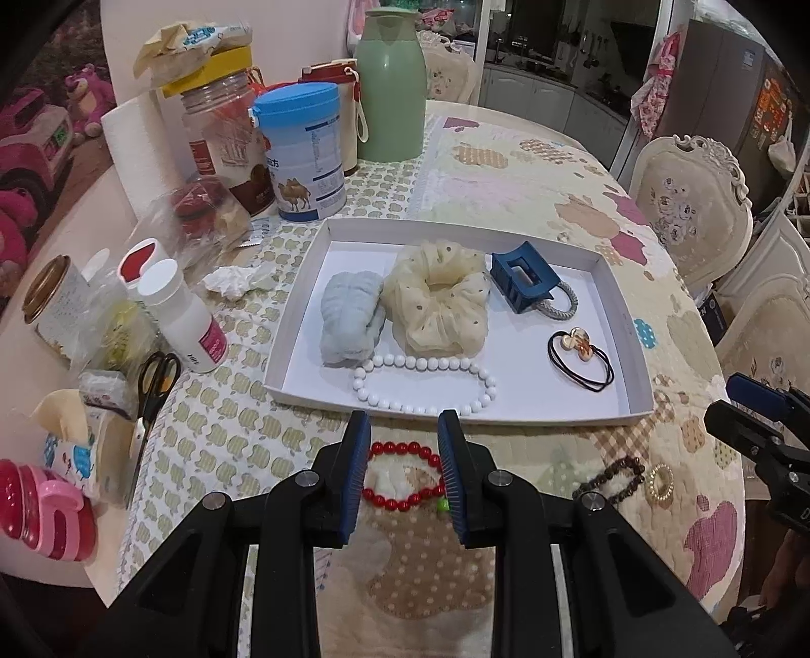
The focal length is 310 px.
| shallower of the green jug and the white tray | The white tray. |
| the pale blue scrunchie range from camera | 24.2 cm. |
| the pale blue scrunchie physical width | 5.3 cm. |
